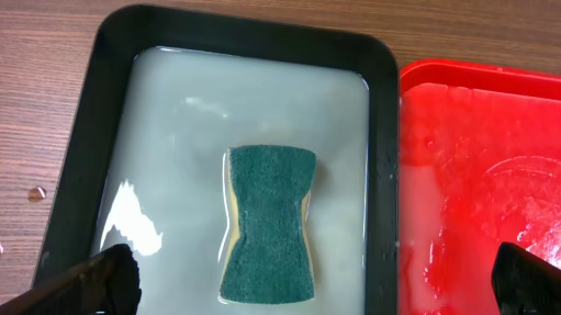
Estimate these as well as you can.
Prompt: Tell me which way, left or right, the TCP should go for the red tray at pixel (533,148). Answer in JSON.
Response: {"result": "right"}

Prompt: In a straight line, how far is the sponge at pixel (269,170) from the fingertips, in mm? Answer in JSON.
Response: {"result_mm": 120}

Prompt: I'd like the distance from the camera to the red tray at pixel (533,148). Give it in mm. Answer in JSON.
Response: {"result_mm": 276}

